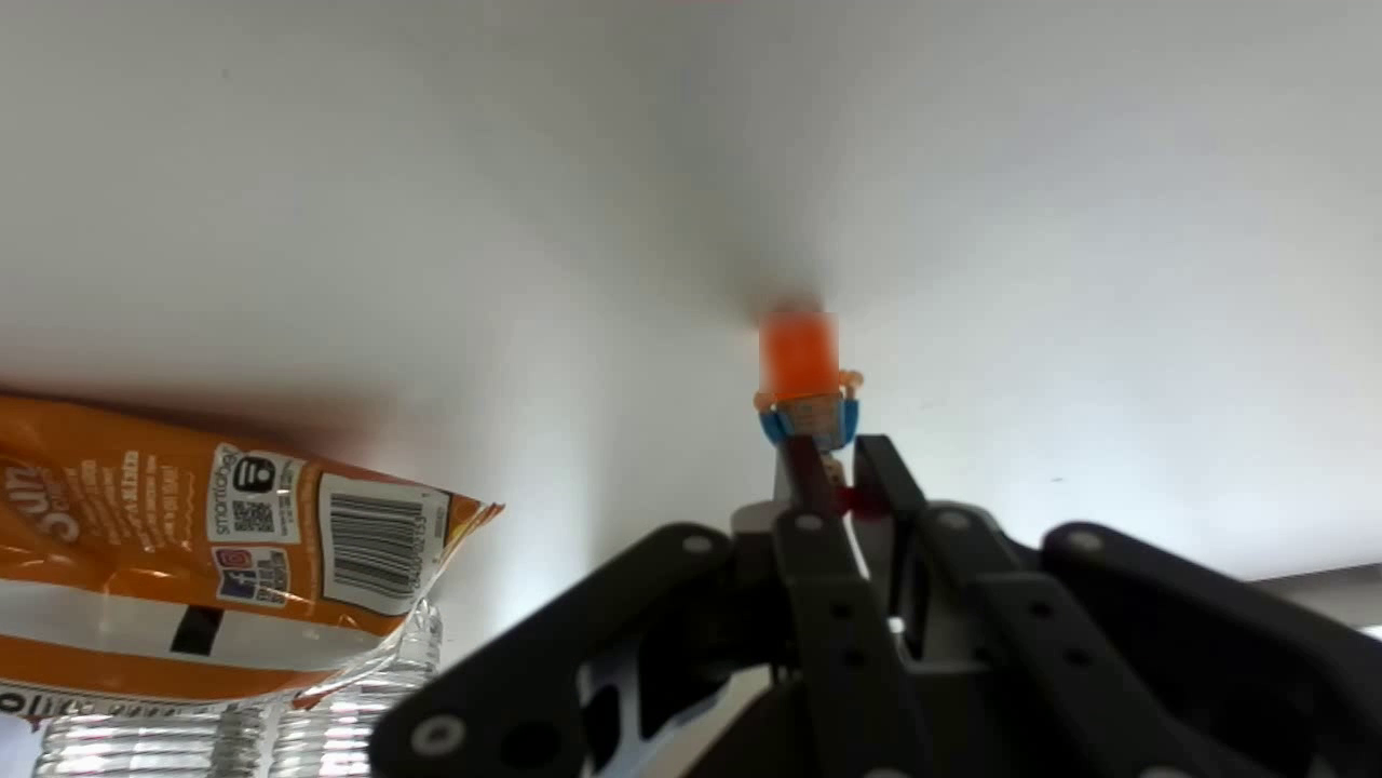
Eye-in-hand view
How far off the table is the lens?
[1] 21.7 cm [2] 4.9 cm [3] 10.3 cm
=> 3
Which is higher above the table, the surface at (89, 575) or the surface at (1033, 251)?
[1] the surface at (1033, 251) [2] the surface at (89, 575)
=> 2
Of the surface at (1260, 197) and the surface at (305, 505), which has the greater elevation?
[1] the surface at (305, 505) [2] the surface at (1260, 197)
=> 1
